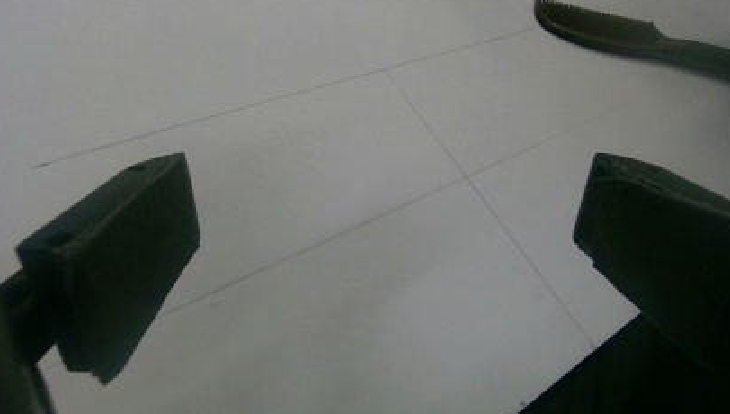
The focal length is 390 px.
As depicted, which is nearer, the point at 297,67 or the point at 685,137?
the point at 297,67

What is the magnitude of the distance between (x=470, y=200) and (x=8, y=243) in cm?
21.7

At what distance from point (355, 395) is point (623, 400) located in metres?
0.124

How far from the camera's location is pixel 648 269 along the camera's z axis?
7.2 cm

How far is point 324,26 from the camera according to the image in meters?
0.268

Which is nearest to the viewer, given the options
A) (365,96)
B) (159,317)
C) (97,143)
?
(159,317)

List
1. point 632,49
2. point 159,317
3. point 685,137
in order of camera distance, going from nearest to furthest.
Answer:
point 159,317 → point 685,137 → point 632,49

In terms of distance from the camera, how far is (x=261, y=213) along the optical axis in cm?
19.1

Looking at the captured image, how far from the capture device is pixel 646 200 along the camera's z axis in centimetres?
7.1

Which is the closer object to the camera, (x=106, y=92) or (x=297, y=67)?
(x=106, y=92)

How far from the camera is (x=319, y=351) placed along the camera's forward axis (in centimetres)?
16.4

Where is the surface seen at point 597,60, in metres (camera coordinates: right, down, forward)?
(0.186, -0.117, 0.310)

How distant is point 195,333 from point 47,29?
0.199 m

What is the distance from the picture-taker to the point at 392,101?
0.245 metres

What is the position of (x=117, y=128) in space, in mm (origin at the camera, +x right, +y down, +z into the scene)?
(-127, -40, 197)

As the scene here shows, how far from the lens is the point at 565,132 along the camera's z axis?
26.2cm

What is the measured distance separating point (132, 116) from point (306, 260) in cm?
12.1

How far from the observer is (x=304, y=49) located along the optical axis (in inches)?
9.95

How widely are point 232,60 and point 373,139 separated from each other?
0.327 feet

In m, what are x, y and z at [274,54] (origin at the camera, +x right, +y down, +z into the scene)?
(-0.058, -0.096, 0.245)

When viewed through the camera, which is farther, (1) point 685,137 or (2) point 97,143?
(1) point 685,137

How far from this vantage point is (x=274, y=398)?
0.500ft

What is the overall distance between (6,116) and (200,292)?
135mm
